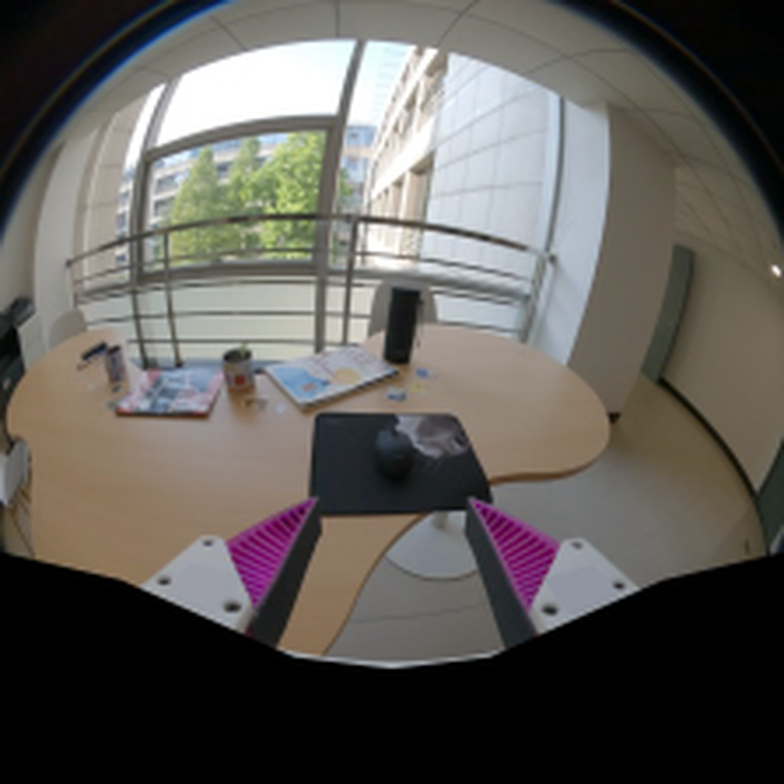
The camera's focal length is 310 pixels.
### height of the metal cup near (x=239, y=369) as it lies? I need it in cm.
8.2 cm.

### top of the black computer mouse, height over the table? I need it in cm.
3.9 cm.

